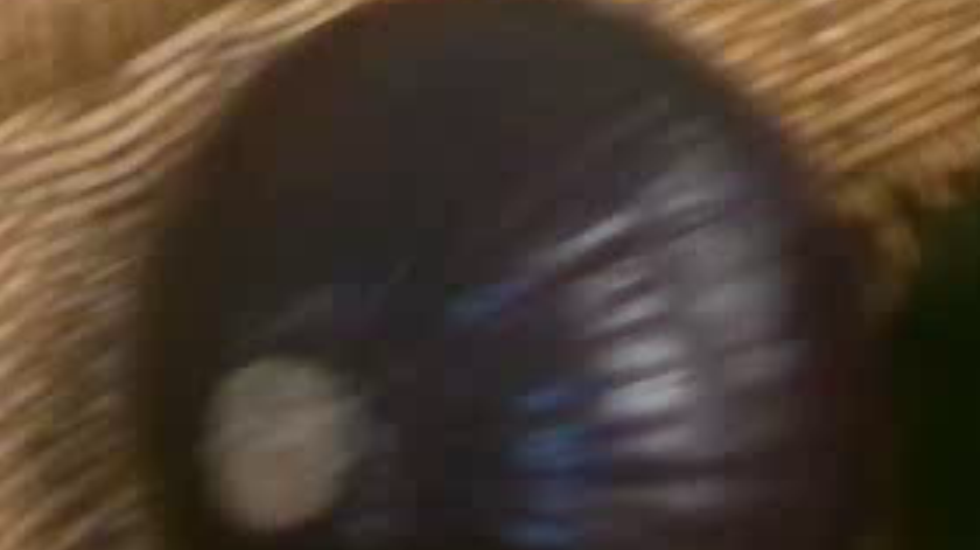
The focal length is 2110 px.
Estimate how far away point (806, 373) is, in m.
0.189
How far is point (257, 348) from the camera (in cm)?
19.1
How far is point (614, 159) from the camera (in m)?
0.187
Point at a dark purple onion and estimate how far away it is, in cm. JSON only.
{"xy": [505, 362], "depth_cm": 18.2}
